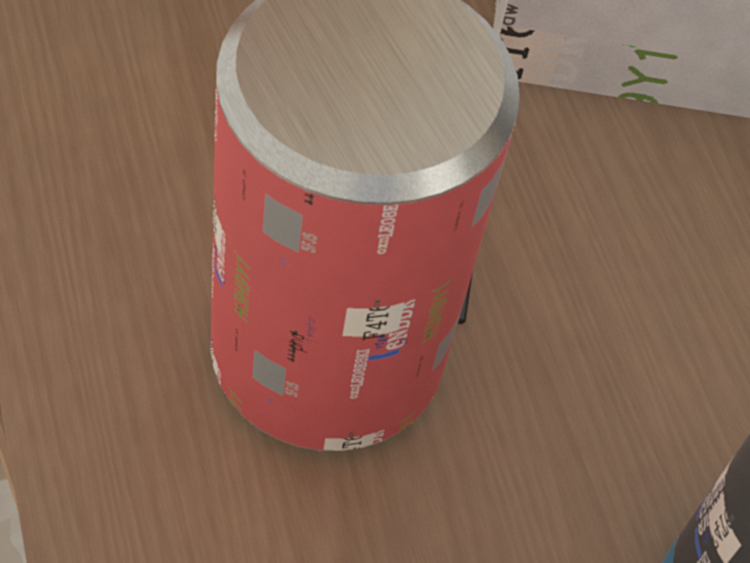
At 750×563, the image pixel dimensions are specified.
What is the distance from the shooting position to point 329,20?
0.318 m

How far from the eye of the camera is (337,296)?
32.8 cm

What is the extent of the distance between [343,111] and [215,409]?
12.5 cm

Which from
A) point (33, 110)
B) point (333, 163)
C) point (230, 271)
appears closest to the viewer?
point (333, 163)

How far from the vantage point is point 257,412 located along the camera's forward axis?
38.7 cm

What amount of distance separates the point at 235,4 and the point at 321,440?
0.168 m

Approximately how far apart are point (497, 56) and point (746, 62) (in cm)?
16.7

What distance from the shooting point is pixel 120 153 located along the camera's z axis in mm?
445

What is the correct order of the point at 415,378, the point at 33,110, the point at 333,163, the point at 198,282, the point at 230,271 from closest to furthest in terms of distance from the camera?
the point at 333,163 < the point at 230,271 < the point at 415,378 < the point at 198,282 < the point at 33,110

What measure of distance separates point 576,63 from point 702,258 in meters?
0.075

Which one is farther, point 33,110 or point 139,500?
point 33,110

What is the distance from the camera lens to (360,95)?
0.308 m

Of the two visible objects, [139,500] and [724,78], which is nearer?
[139,500]

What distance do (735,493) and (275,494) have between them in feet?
0.406

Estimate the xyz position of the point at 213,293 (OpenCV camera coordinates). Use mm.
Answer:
(-42, 3, 376)

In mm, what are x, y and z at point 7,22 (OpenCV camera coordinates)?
(-118, -83, 469)

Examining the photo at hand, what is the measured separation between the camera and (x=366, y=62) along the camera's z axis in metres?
0.313

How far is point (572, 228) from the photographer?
44.7cm

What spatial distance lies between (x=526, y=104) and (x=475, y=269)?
0.068m

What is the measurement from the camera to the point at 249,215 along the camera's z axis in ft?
1.048

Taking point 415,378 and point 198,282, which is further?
point 198,282

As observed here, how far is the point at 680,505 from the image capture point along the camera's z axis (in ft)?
1.310

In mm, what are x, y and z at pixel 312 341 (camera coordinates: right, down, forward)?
(-15, 14, 345)
